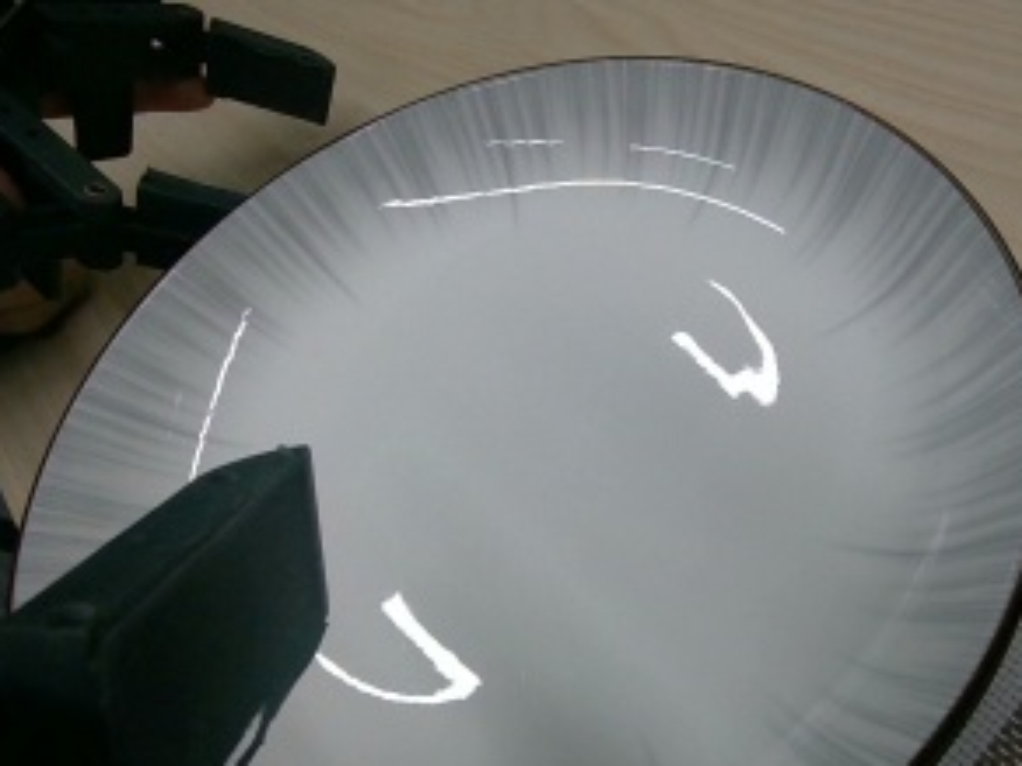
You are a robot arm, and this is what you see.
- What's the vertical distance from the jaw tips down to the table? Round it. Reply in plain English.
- I'd estimate 2 in.
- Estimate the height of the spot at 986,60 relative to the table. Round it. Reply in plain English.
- It's 0 in up.
